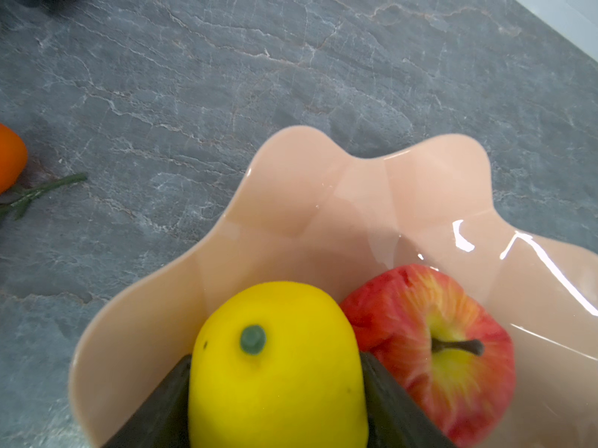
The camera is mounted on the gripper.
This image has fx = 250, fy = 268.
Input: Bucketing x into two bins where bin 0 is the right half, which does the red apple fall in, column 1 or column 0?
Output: column 0
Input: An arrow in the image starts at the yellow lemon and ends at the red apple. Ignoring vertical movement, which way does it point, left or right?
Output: right
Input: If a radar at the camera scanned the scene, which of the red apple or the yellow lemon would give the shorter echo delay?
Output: the yellow lemon
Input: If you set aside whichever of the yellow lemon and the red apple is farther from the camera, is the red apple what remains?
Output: no
